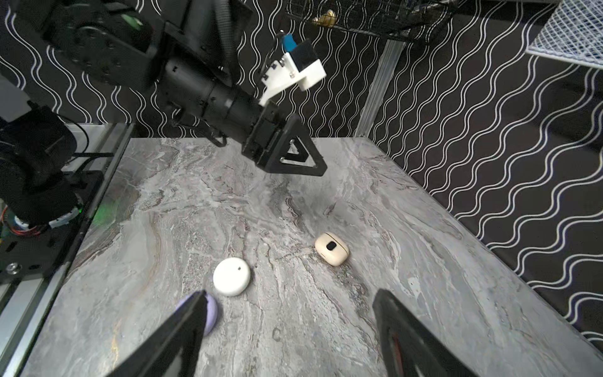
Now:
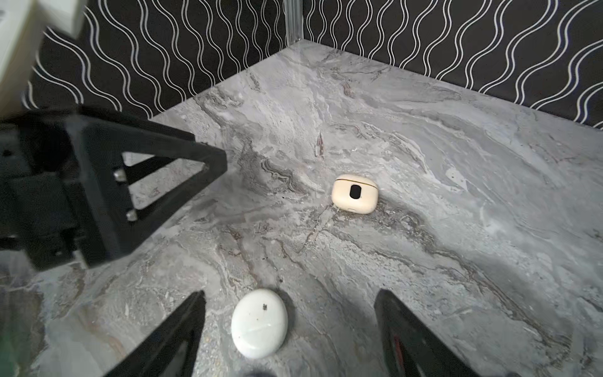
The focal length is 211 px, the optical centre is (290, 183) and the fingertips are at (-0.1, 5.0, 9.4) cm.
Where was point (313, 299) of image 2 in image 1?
[267, 288]
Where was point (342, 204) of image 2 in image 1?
[319, 248]
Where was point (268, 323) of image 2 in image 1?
[236, 278]
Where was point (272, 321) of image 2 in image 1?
[239, 278]
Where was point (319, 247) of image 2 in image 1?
[289, 264]
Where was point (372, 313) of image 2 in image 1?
[296, 320]
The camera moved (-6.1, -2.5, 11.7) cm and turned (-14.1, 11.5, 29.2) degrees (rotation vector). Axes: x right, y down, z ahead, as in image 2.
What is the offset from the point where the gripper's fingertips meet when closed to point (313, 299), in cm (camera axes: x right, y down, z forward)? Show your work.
In image 1: (267, 288)
Lens distortion: small
Without the rotation = (267, 288) rotated by (14.1, -11.5, -29.2) degrees = (267, 240)
Shift in y = 240 − 299 = -59 px
Pixels from centre = 240 − 183 = 57 px
Depth = (focal length × move down − pixels from centre × move ahead) ÷ shift = (211 × (-2.5) − 57 × 11.7) ÷ (-59) = (-527.5 − 666.9) ÷ (-59) = -1194.4 ÷ (-59) = 20.2 cm
Right of the camera ≈ 2.2 cm
Down from the camera ≈ 10.4 cm
From the fingertips = (right, down, depth) − fingertips = (2.2, 10.4, 20.2) − (-0.1, 5.0, 9.4) = (2.3, 5.4, 10.8) cm
Between the fingers? no
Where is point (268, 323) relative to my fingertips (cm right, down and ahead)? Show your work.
In image 1: (236, 278)
Lens distortion: small
Without the rotation = (236, 278) rotated by (14.1, -11.5, -29.2) degrees = (237, 249)
Shift in y = 249 − 323 = -74 px
Pixels from centre = 249 − 183 = 66 px
Depth = (focal length × move down − pixels from centre × move ahead) ÷ shift = (211 × (-2.5) − 66 × 11.7) ÷ (-74) = (-527.5 − 772.2) ÷ (-74) = -1299.7 ÷ (-74) = 17.6 cm
Right of the camera ≈ -1.8 cm
Down from the camera ≈ 11.0 cm
From the fingertips = (right, down, depth) − fingertips = (-1.8, 11.0, 17.6) − (-0.1, 5.0, 9.4) = (-1.7, 6.0, 8.2) cm
Between the fingers? no
